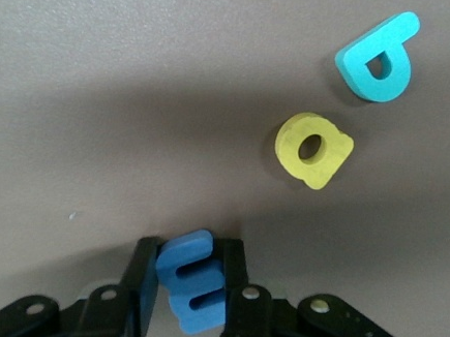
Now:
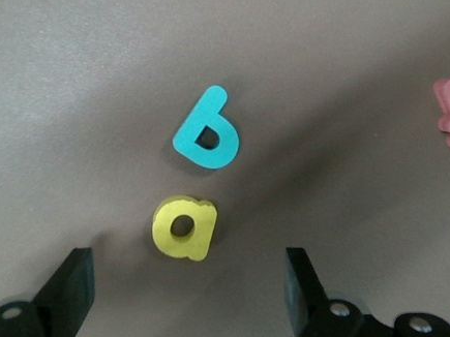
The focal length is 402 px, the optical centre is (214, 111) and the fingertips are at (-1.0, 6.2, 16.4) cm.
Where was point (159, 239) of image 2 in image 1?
[285, 150]
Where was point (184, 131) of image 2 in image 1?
[359, 49]
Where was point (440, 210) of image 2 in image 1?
out of view
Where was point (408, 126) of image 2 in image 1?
out of view
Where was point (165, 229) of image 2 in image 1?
[296, 142]
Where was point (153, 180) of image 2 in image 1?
[298, 88]
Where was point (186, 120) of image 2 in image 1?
[366, 38]
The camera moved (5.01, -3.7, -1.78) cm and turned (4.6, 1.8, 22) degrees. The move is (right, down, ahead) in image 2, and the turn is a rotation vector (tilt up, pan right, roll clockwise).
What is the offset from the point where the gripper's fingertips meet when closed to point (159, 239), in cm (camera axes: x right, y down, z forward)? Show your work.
In image 1: (285, 150)
Lens distortion: small
Corrected for the turn = (285, 150) rotated by (-4.6, -1.8, -22) degrees = (288, 155)
Parallax in x = 288 - 159 = 129 px
Pixels from centre = 288 - 214 = 74 px
Depth = (focal length · move right - pixels from centre · move ahead) / parallax = (402 · 5.01 - 74 · (-1.78)) / 129 = (2014.02 - (-131.72)) / 129 = 2145.74 / 129 = 16.6 cm
Right of the camera = (x - centre x) · depth / focal length = (159 - 214) · 16.6 / 402 = -2.3 cm
Down from the camera = (y - centre y) · depth / focal length = (239 - 111) · 16.6 / 402 = 5.3 cm
From the fingertips = (right, down, depth) - fingertips = (-2.3, 5.3, 16.6) - (-1.0, 6.2, 16.4) = (-1.3, -0.9, 0.2) cm
Would the fingertips close on that exact spot? yes
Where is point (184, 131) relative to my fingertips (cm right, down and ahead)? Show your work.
In image 1: (359, 49)
Lens distortion: small
Corrected for the turn = (359, 49) rotated by (-4.6, -1.8, -22) degrees = (316, 35)
Parallax in x = 316 - 184 = 132 px
Pixels from centre = 316 - 214 = 102 px
Depth = (focal length · move right - pixels from centre · move ahead) / parallax = (402 · 5.01 - 102 · (-1.78)) / 132 = (2014.02 - (-181.56)) / 132 = 2195.58 / 132 = 16.6 cm
Right of the camera = (x - centre x) · depth / focal length = (184 - 214) · 16.6 / 402 = -1.2 cm
Down from the camera = (y - centre y) · depth / focal length = (131 - 111) · 16.6 / 402 = 0.8 cm
From the fingertips = (right, down, depth) - fingertips = (-1.2, 0.8, 16.6) - (-1.0, 6.2, 16.4) = (-0.2, -5.4, 0.2) cm
Would the fingertips close on that exact spot? no
